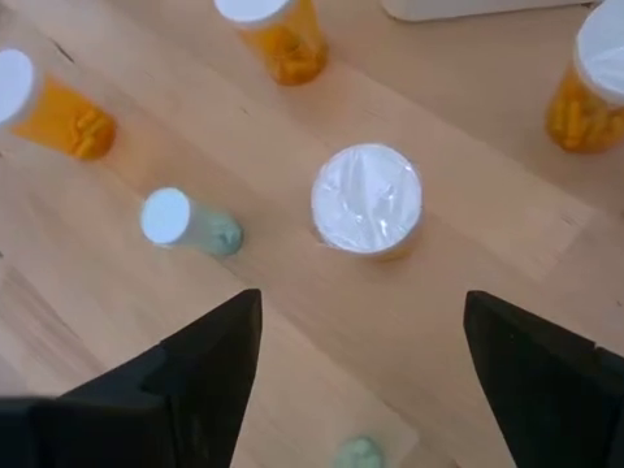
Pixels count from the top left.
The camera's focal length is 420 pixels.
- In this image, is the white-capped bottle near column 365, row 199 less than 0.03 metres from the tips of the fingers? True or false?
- False
